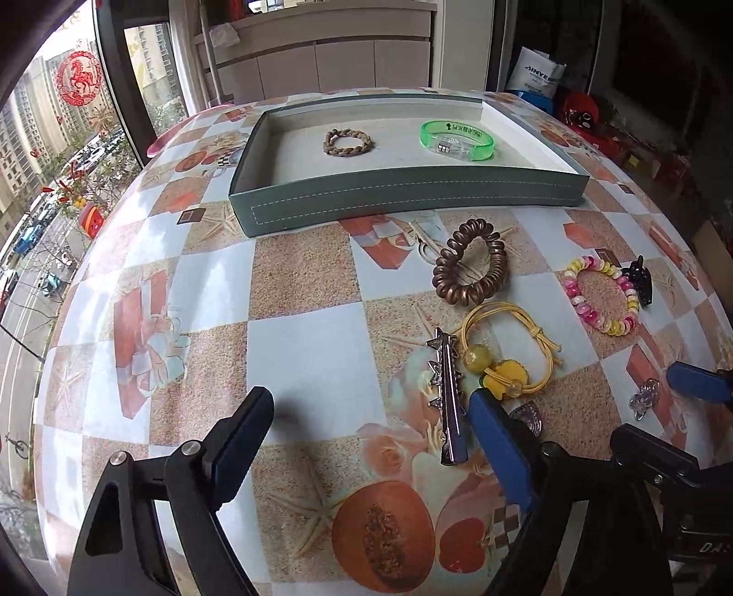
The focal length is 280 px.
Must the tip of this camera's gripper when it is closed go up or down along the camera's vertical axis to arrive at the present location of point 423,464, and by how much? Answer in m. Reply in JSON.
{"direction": "down", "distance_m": 0.028}

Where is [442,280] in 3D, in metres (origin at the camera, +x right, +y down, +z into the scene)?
(0.038, -0.017, 0.142)

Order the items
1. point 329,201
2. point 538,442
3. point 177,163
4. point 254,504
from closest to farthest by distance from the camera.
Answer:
1. point 538,442
2. point 254,504
3. point 329,201
4. point 177,163

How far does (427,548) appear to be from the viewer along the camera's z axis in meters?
0.083

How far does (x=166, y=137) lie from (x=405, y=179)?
1.248m

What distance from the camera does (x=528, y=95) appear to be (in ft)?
3.439

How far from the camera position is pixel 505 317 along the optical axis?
14.0 centimetres

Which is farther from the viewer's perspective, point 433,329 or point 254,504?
point 433,329

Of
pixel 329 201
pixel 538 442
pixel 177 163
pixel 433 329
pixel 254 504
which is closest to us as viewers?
pixel 538 442

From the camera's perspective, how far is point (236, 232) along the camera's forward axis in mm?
183

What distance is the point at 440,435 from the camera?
110mm

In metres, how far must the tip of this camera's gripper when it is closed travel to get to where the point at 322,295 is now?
0.056

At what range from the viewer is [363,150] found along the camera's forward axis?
0.753ft

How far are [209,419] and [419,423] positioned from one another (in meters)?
0.098

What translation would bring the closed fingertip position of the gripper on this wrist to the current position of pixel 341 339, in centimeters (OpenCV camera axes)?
(-1.3, -2.2, 0.6)

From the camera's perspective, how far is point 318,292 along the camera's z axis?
0.152 meters

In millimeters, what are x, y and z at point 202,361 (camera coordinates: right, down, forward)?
(-89, 26, 130)

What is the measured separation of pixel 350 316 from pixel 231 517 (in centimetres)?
11.6

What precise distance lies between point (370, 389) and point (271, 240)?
118mm

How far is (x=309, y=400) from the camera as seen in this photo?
0.120m

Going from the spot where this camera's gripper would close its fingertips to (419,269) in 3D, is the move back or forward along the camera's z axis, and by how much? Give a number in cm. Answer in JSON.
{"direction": "forward", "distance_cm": 2.9}

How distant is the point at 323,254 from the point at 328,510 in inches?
5.42

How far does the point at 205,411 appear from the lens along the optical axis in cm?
11.5

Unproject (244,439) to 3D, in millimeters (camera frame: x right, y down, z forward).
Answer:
(-43, 43, 84)

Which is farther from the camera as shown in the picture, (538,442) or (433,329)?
(433,329)

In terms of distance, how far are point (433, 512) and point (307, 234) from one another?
172 mm

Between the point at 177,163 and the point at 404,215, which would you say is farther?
the point at 177,163
